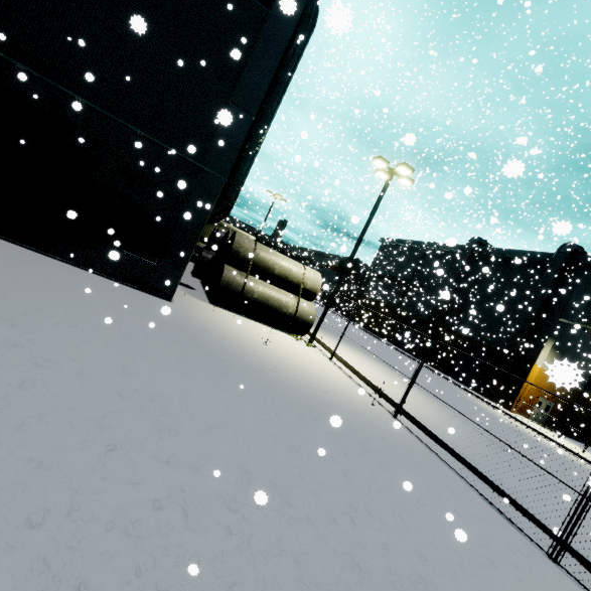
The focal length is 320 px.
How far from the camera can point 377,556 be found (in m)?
4.39

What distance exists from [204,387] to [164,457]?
8.29 ft

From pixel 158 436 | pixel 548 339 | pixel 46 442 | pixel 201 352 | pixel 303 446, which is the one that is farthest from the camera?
pixel 548 339

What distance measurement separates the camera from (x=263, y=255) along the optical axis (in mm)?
16805

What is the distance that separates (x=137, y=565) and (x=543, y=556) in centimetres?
792

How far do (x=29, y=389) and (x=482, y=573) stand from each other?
7225 mm

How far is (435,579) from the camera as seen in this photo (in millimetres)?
4499

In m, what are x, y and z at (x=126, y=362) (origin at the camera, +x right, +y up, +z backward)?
(-3.27, -1.30, -6.13)

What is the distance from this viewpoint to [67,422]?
4.00 metres

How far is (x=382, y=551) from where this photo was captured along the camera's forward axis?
4.53 m

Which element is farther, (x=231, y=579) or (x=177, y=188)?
(x=177, y=188)

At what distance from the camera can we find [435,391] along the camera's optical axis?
23.0m

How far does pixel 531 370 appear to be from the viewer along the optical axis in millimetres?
30496

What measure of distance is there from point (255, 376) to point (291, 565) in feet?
17.5

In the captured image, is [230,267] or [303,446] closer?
[303,446]

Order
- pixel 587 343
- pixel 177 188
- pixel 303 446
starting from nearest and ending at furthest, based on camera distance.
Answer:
pixel 303 446, pixel 177 188, pixel 587 343

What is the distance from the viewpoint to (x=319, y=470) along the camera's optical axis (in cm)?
574

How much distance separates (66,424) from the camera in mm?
3962

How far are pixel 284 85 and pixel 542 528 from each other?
19.1 metres

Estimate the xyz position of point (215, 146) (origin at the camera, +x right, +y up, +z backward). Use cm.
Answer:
(-289, 539, -1152)

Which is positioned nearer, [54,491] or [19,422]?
[54,491]

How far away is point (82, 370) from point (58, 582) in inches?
134

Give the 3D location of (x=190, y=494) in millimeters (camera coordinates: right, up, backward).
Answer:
(-1255, -2384, -3837)
